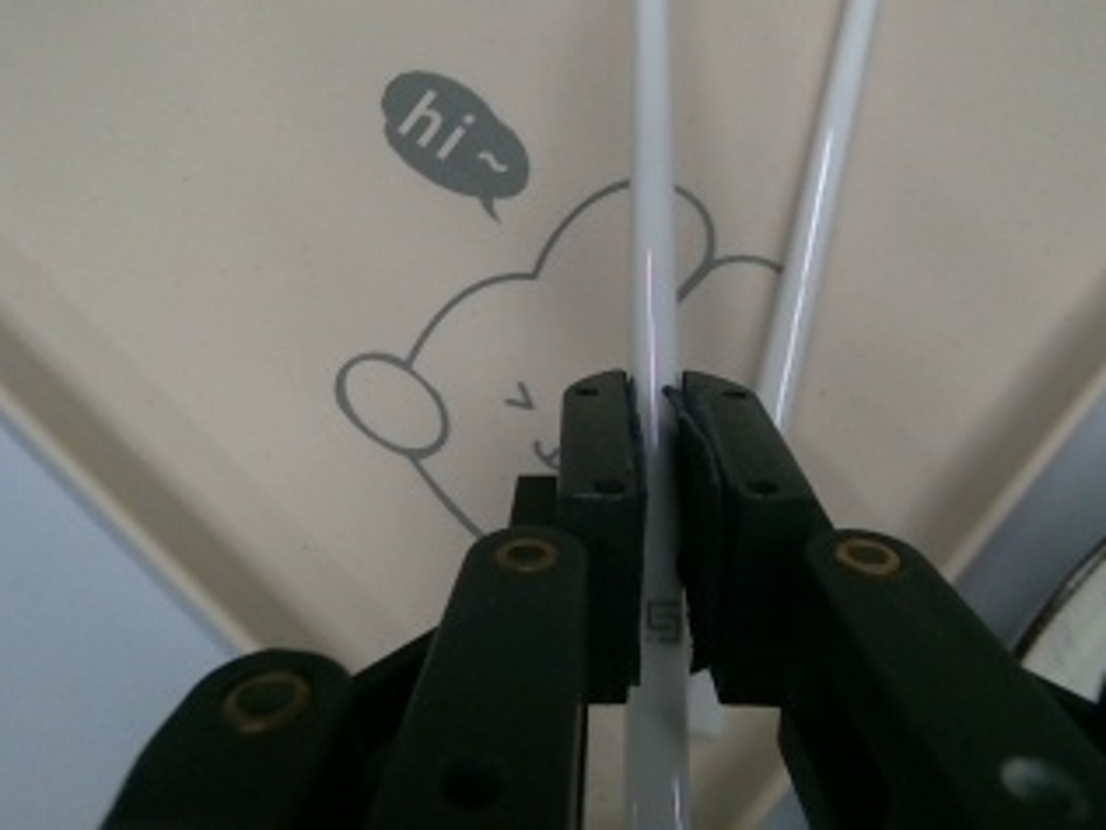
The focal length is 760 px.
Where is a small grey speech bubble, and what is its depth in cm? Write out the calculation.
Location: (449, 138)
Endpoints: (387, 88), (518, 187)
Size in the image = sqrt((518 - 387)^2 + (187 - 88)^2) = 164 px
True size: about 3.2 cm
Depth = focal length * true size / size in the image = 760 * 3.2 / 164 = 14.8 cm
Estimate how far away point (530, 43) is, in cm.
14.4
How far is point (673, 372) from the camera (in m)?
0.106
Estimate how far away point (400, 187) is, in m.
0.139
